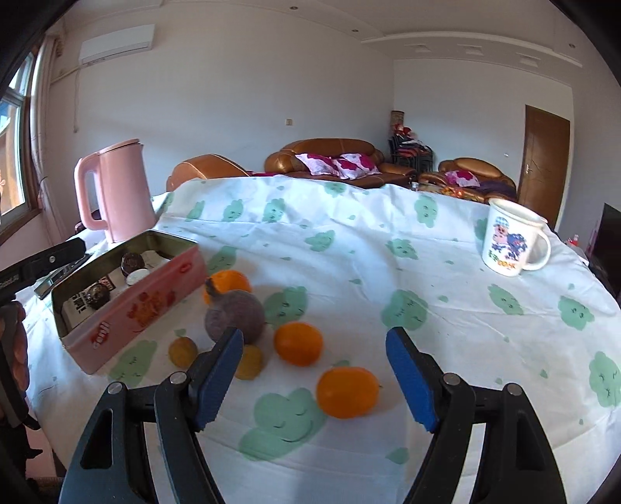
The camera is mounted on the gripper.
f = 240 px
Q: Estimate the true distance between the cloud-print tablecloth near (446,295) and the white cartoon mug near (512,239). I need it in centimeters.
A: 14.3
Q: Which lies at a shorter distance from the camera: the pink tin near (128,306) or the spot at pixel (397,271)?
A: pink tin near (128,306)
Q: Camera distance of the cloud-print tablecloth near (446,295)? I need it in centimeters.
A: 23.9
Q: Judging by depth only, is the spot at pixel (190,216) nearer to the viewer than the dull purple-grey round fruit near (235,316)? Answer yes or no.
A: no
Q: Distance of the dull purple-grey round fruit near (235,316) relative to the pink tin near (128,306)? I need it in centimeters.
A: 12.3
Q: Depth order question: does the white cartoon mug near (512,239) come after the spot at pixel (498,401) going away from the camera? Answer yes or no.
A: yes
